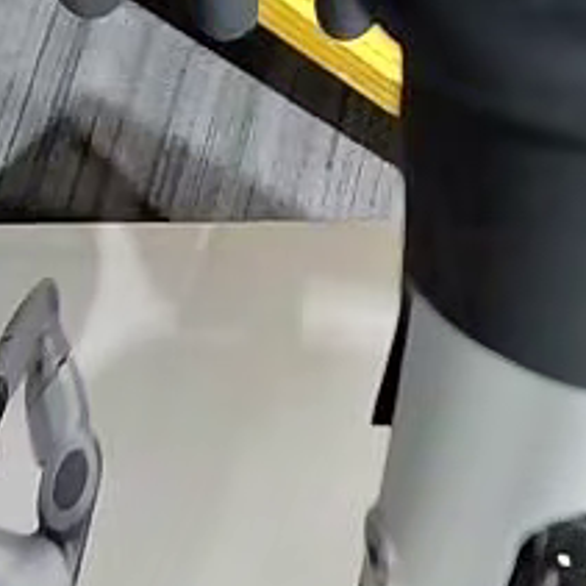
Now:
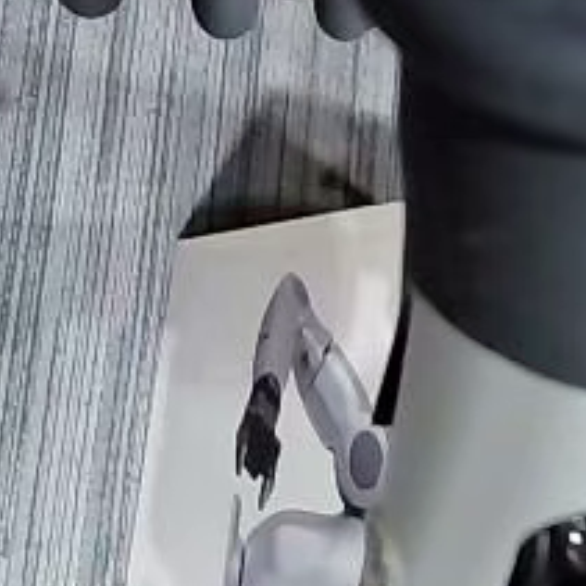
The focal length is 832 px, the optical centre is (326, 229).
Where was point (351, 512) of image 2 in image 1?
[44, 533]
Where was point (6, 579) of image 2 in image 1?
out of view
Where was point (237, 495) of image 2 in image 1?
out of view
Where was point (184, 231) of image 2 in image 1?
out of view
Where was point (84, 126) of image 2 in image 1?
out of view
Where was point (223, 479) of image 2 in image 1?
out of view
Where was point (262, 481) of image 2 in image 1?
out of view
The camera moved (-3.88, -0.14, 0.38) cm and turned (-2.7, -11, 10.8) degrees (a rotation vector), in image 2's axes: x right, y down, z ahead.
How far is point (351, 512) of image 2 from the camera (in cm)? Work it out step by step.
Same point in image 1: (44, 533)
Lens distortion: small
Without the rotation = (44, 533) rotated by (2.7, 11, -10.8) degrees = (269, 509)
Shift in x = 269 - 351 = -82 px
Pixels from centre = 269 - 326 = -57 px
Depth = (focal length * move right - pixels from centre * move ahead) / shift = (832 * (-3.88) - (-57) * 0.38) / (-82) = (-3228.16 - (-21.66)) / (-82) = -3206.5 / (-82) = 39.1 cm
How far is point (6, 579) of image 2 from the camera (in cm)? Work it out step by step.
Same point in image 1: out of view, so can't triangulate
Depth ~ 56.9 cm
